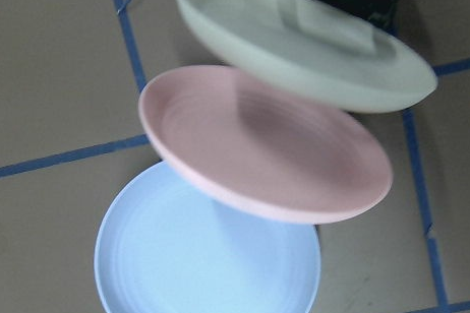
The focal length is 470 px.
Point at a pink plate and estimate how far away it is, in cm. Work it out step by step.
Position in the image: (278, 155)
Opposite edges: (140, 100), (383, 196)
Span in the image = sqrt((383 - 140)^2 + (196 - 100)^2) = 261 px
Physical span ≈ 18.9 cm
Depth = focal length * physical span / span in the image = 470 * 18.9 / 261 = 34.0 cm
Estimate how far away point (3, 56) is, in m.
0.46
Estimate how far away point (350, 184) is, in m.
0.36
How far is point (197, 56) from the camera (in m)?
0.45
